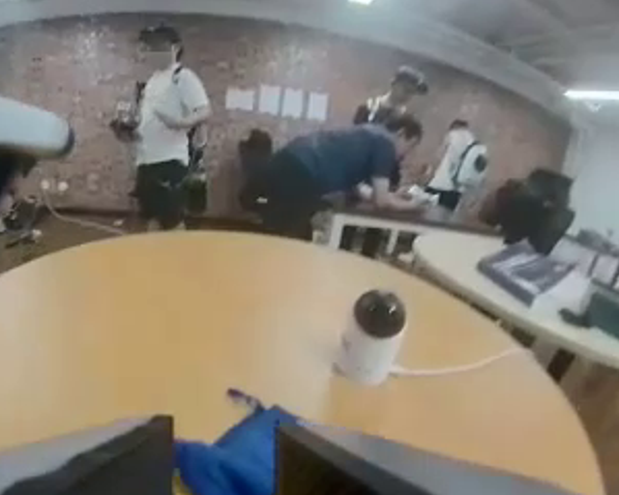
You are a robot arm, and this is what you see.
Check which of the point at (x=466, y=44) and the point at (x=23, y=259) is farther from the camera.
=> The point at (x=466, y=44)
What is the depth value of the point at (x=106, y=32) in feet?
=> 8.1 feet
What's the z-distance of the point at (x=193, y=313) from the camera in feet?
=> 1.4 feet
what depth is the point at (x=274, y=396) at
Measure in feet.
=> 1.1 feet
